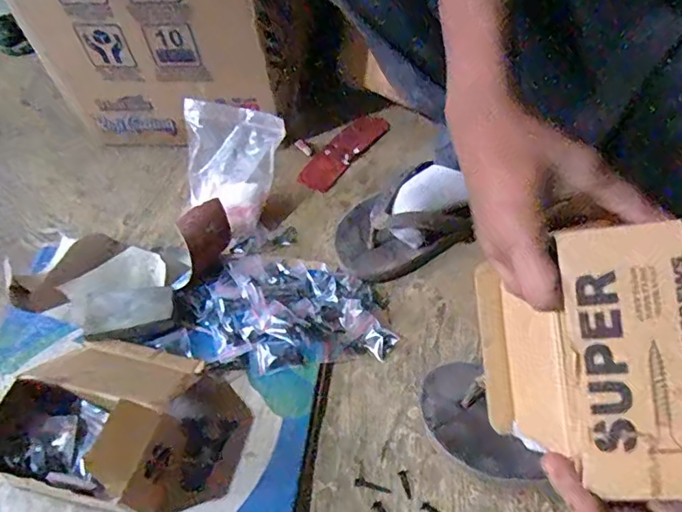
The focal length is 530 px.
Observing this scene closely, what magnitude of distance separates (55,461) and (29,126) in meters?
0.475

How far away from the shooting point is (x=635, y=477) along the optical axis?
0.243m

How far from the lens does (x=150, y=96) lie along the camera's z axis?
0.650 meters

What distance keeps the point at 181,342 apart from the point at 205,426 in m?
0.103

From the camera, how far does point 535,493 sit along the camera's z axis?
438 millimetres

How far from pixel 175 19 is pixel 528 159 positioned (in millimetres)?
435

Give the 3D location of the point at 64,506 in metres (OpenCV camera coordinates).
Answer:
(-0.230, 0.210, 0.460)

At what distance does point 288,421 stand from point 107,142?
438mm

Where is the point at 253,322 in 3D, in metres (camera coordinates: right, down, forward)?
(-0.087, 0.066, 0.536)

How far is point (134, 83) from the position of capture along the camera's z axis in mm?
635

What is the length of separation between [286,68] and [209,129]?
11.2cm

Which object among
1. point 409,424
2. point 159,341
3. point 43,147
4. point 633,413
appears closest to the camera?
point 633,413

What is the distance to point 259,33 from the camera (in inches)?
22.69

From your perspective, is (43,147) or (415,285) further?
(43,147)

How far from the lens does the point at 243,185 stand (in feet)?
2.008

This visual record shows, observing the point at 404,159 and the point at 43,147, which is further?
the point at 43,147

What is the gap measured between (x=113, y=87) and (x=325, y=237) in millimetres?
309

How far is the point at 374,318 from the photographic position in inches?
21.45

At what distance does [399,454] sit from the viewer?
1.550ft

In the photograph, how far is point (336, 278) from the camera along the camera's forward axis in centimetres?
56.0

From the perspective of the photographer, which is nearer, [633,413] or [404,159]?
[633,413]

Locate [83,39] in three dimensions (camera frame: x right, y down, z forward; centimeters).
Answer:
(-27.6, -23.2, 58.9)

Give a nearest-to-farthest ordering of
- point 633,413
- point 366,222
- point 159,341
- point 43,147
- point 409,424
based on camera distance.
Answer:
1. point 633,413
2. point 409,424
3. point 159,341
4. point 366,222
5. point 43,147
